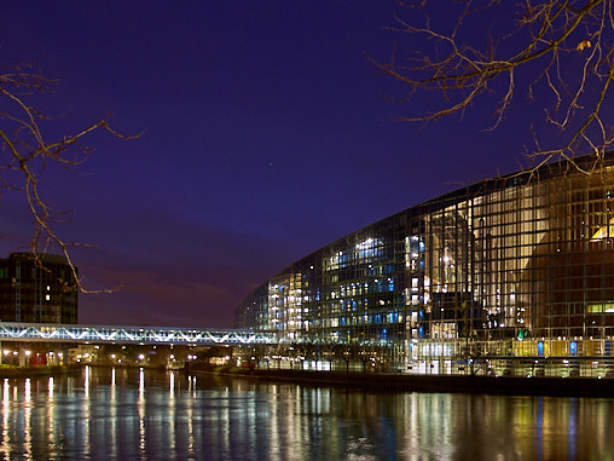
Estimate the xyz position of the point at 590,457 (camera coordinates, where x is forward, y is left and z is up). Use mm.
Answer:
(23127, -7430, -5996)

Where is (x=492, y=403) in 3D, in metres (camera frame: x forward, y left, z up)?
(49.80, -10.36, -9.65)

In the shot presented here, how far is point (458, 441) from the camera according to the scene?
93.1ft

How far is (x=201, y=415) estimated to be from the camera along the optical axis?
42299 millimetres

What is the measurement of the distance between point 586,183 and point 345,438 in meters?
50.5

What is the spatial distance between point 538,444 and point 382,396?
34.7 metres

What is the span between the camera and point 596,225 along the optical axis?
250ft

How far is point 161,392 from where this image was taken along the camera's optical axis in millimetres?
69218

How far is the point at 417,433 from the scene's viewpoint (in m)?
31.3

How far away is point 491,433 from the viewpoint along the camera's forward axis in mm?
30797

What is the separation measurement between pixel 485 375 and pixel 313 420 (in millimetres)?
32459

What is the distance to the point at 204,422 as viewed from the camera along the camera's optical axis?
124 feet

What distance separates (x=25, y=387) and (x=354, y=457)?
197ft

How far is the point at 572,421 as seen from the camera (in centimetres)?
3569

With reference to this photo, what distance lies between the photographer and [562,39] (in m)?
5.04

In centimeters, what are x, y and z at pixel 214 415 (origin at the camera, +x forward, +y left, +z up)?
(4232, 392, -822)
